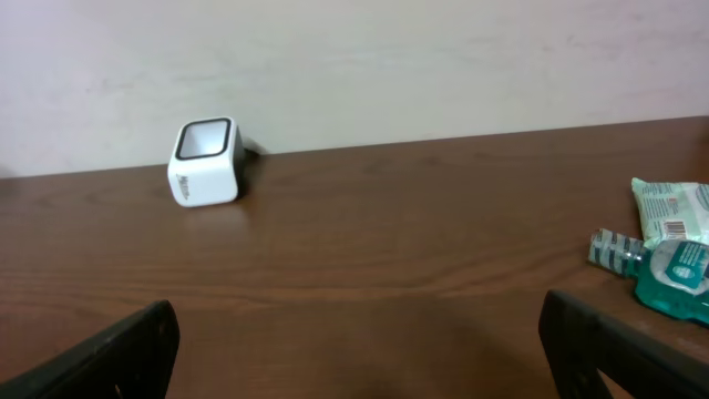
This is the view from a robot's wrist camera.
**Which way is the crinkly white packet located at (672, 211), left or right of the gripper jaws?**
right

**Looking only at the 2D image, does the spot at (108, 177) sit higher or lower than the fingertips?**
higher

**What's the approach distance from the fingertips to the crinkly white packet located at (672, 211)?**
236 millimetres

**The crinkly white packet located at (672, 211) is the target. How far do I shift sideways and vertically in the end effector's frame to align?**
right by 307 millimetres, down by 82 millimetres

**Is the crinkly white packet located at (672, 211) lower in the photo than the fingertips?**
no

